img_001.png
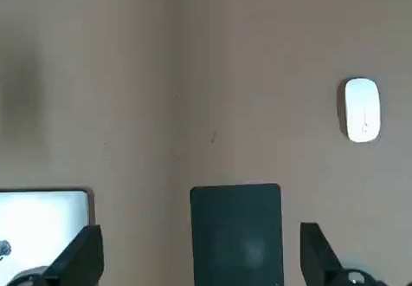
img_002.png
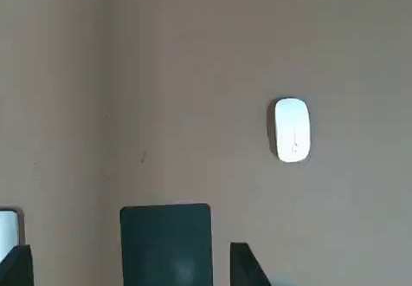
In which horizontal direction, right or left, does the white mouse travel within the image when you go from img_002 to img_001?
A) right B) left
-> A
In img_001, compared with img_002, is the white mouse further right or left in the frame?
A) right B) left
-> A
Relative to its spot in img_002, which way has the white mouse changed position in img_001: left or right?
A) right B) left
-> A
